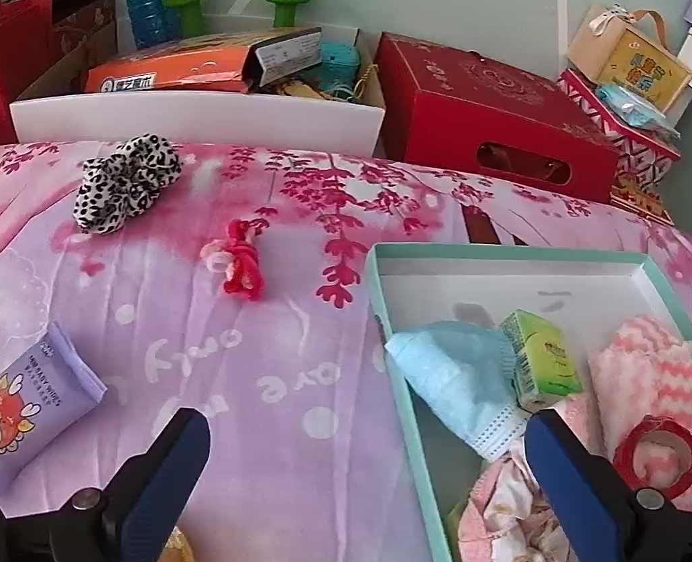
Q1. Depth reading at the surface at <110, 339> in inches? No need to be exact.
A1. 9

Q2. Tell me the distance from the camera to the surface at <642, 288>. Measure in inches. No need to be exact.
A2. 13

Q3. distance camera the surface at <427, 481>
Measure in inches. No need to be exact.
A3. 7

